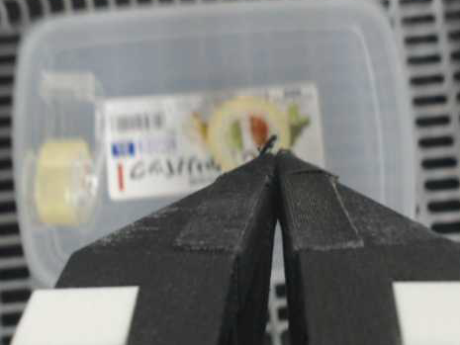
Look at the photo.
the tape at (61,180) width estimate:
3.1 cm
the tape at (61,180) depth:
29.6 cm
